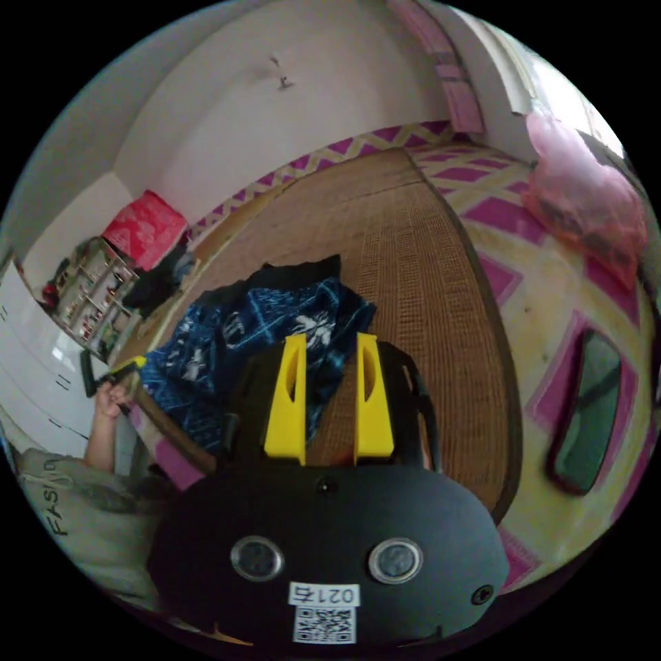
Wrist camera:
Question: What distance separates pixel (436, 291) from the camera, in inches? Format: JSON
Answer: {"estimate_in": 12.1}

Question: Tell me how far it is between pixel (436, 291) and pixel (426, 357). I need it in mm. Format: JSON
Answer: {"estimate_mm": 129}

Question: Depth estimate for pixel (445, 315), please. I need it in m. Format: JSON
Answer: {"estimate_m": 0.279}

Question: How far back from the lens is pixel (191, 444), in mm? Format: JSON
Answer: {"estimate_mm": 326}

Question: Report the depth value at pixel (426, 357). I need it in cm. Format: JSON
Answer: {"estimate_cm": 25.9}

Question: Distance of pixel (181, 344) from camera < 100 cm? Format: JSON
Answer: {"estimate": true}

